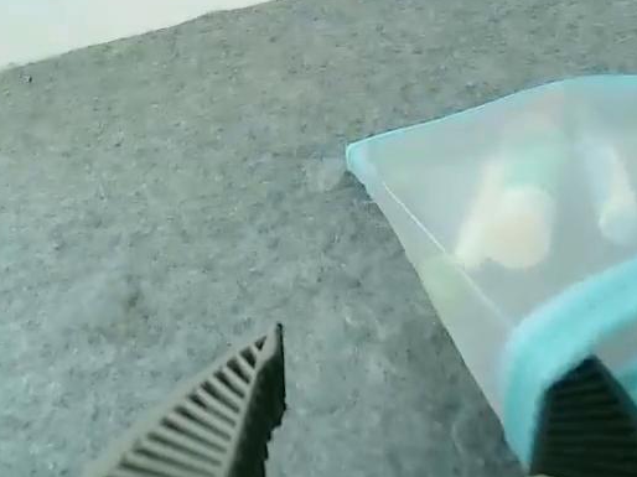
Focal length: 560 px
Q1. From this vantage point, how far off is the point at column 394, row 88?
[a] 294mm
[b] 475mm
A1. a

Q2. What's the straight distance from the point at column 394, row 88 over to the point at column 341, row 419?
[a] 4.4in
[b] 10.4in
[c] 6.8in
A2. c

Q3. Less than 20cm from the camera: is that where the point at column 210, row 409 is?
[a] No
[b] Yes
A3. b

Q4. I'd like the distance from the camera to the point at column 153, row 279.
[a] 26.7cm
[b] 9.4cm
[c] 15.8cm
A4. a

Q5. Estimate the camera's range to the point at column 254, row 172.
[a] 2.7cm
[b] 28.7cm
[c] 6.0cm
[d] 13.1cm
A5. b

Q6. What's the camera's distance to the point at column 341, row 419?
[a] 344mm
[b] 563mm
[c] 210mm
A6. c

